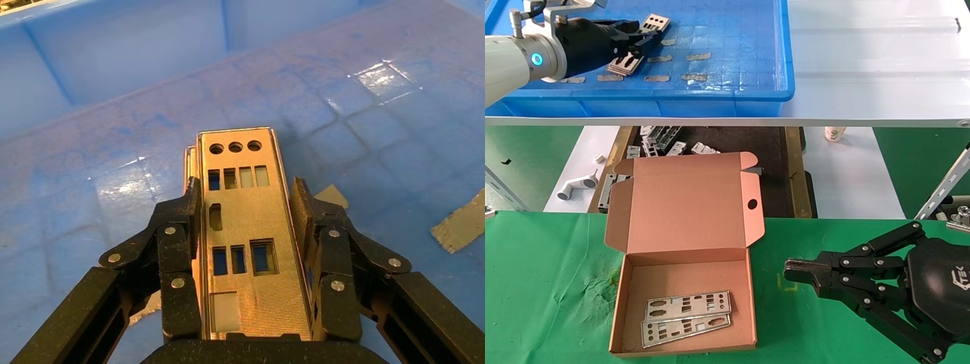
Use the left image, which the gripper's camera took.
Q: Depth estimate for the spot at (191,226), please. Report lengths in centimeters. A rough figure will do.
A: ~13 centimeters
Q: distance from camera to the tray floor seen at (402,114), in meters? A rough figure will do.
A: ~0.21 meters
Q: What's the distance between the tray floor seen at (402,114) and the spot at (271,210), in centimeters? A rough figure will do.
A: ~12 centimeters
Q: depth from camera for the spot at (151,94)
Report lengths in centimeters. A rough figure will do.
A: ~24 centimeters
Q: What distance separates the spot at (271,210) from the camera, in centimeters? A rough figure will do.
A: ~16 centimeters
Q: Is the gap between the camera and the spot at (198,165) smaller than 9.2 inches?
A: yes
